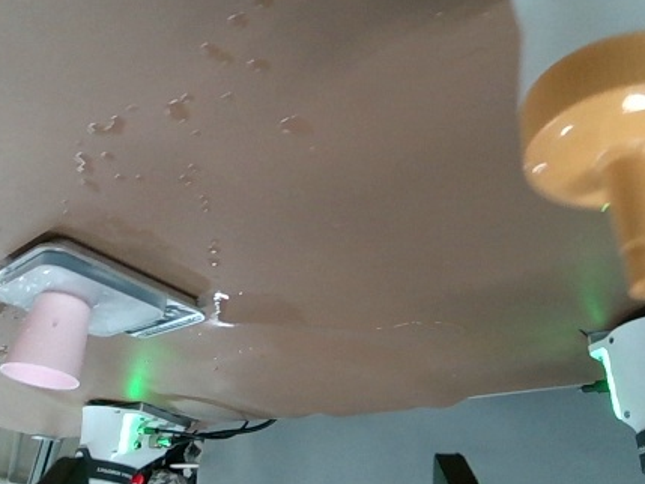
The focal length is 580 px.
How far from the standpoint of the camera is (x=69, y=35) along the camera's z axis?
34.4 cm

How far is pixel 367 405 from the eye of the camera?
41.30 inches

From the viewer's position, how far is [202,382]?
1014 mm

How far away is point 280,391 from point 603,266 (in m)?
0.634

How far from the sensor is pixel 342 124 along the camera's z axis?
1.293 ft

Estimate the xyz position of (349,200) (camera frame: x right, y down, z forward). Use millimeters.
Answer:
(21, -33, 474)

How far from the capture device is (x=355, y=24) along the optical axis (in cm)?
32.3

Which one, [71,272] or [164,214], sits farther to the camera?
[71,272]

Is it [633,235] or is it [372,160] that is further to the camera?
[372,160]

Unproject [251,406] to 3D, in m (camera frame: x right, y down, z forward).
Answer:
(-0.141, 0.327, 1.147)

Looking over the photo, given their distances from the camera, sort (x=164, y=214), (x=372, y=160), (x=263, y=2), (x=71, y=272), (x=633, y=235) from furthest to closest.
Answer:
1. (x=71, y=272)
2. (x=164, y=214)
3. (x=372, y=160)
4. (x=263, y=2)
5. (x=633, y=235)

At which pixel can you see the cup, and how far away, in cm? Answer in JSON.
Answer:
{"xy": [50, 346], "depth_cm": 55.0}

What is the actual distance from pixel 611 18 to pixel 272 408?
1.065 metres

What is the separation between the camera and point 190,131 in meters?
0.414

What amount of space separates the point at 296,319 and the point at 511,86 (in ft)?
1.412

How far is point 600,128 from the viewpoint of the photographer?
161 millimetres

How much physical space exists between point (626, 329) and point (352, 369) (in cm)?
38.7

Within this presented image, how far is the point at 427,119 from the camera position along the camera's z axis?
383mm
